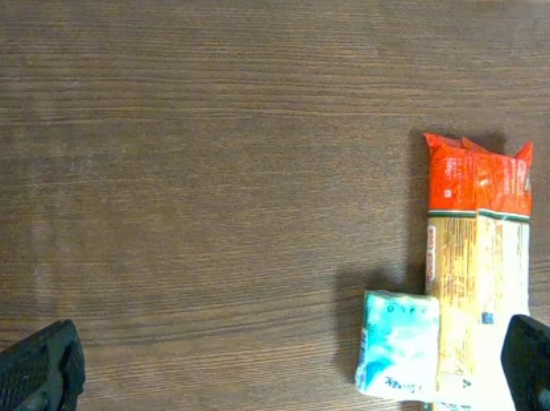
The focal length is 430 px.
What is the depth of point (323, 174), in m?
0.35
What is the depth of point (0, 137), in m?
0.31
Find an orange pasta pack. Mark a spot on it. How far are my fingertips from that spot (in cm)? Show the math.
Where the fingertips would meet: pixel (291, 342), depth ≈ 9.5 cm
Orange pasta pack: pixel (480, 182), depth ≈ 33.3 cm
Forward = object depth - fingertip depth = 33.3 - 9.5 = 23.8 cm
Right of the fingertips ≈ 14.5 cm
Down from the fingertips ≈ -4.0 cm
Distance = √(forward² + right² + down²) = √(23.8² + 14.5² + (-4.0)²) = 28.2 cm
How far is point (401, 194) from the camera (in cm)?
35.8
